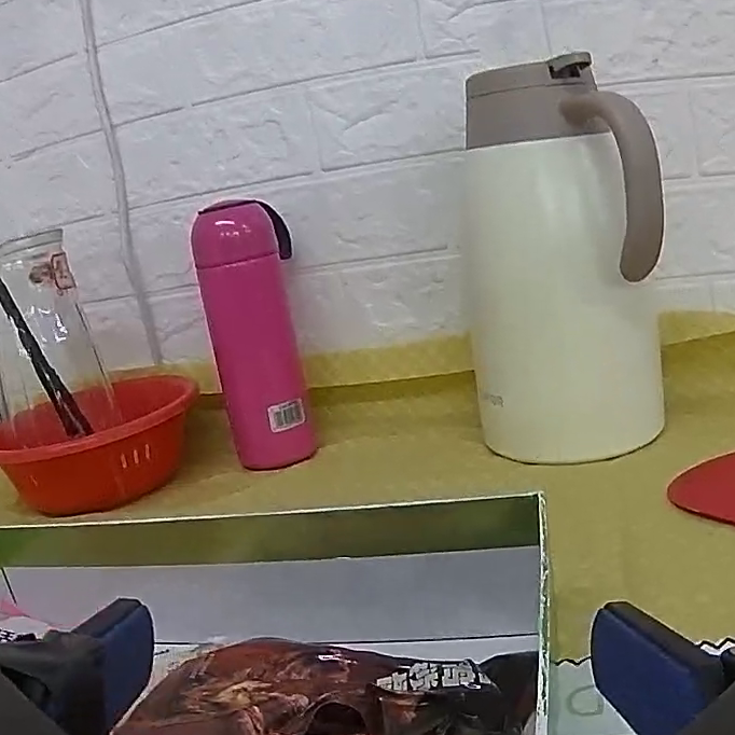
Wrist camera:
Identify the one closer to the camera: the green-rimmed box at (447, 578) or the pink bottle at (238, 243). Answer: the green-rimmed box
